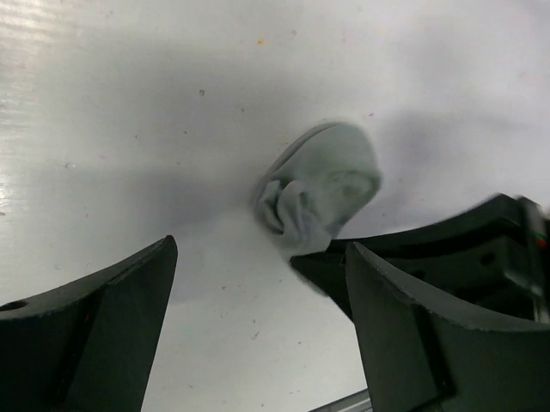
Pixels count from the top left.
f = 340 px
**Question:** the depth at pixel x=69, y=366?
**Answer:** 7cm.

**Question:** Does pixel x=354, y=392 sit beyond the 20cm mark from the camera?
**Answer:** Yes.

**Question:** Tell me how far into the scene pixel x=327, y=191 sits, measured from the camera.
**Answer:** 23cm.

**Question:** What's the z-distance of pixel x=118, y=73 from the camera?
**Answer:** 16cm.

